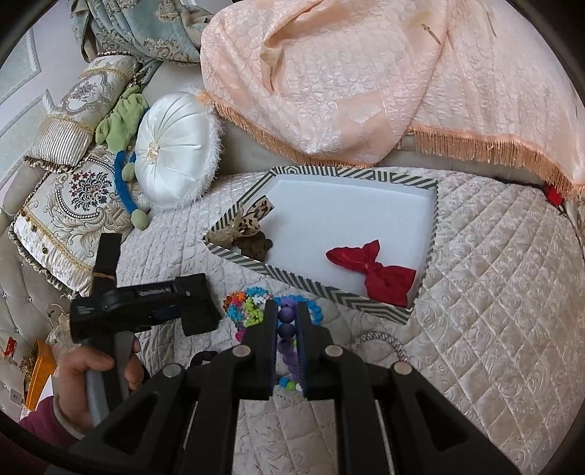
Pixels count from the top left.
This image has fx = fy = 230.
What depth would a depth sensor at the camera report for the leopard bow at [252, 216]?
11.5 in
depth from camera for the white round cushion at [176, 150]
19.4 in
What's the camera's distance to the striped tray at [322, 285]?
8.9 in
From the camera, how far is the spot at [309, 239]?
12.7 in
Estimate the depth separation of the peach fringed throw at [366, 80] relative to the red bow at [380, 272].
3.0 in
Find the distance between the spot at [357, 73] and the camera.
12.0 in
